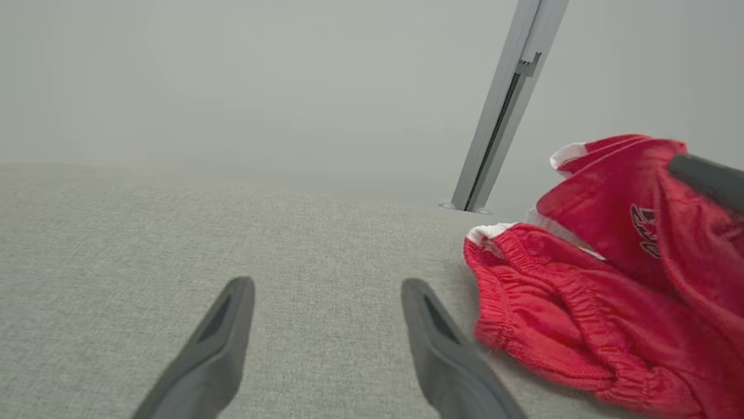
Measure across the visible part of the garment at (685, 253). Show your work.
True size ≈ 12.8 cm
Edges: (634, 411), (715, 164)
Apparent size = √((715 − 634)² + (411 − 164)²) = 260 px
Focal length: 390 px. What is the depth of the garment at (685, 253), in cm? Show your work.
Distance = focal length × true size ÷ apparent size = 390 × 12.8 ÷ 260 = 19.2 cm
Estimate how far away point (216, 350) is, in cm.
7.7
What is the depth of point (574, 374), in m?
0.199
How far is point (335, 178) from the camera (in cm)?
69.9
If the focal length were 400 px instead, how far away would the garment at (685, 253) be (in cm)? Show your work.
Distance = focal length × true size ÷ apparent size = 400 × 12.8 ÷ 260 = 19.7 cm
